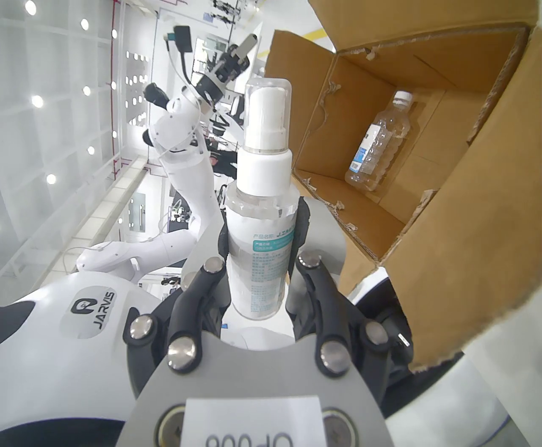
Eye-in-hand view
the white spray bottle seen at (261, 211) depth (from camera) = 9.6 cm
direct distance the white spray bottle seen at (261, 211)–the spot at pixel (290, 134) = 36.0 cm
the spot at pixel (346, 222) depth from viewpoint = 28.8 cm
front-most of the spot at pixel (358, 112), the spot at pixel (97, 160) = The spot at pixel (358, 112)
distance from camera to the spot at pixel (256, 184) = 9.6 cm
